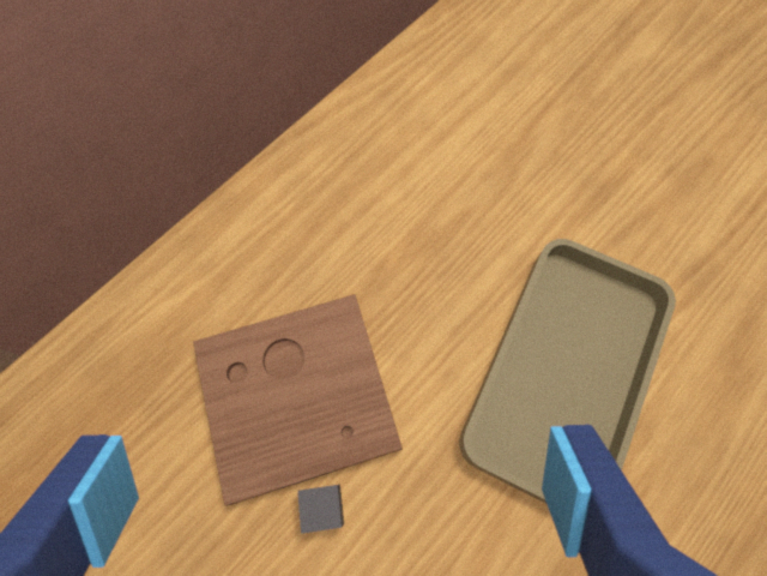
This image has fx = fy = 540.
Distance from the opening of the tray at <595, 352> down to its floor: 0.9 in
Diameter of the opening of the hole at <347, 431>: 0.4 in
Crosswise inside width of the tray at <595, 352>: 3.9 in
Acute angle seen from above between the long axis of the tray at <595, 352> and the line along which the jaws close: 63 degrees
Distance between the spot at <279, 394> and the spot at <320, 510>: 3.5 in
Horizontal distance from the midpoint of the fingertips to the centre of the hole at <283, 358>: 4.3 in
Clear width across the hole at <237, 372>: 0.6 in
